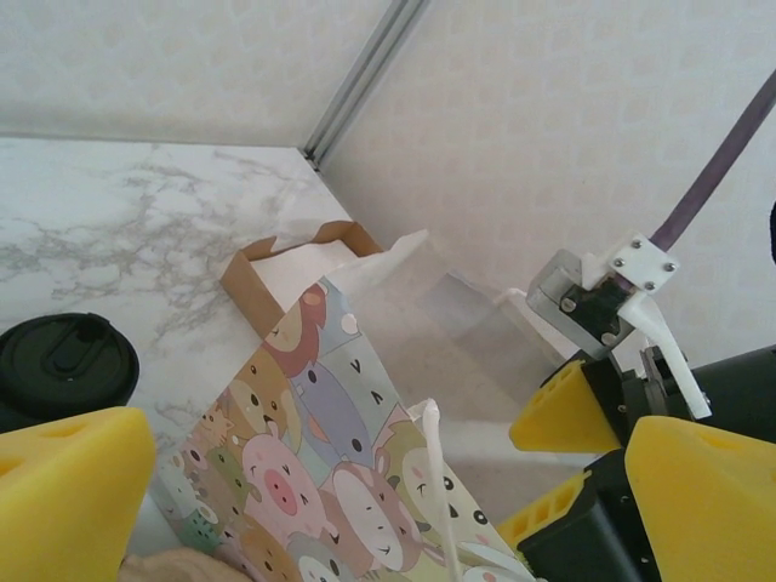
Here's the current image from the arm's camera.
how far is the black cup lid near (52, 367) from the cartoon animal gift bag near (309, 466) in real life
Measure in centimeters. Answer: 19.6 centimeters
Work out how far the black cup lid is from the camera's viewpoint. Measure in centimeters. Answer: 30.4 centimeters
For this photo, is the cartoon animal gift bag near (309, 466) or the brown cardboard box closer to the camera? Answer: the cartoon animal gift bag
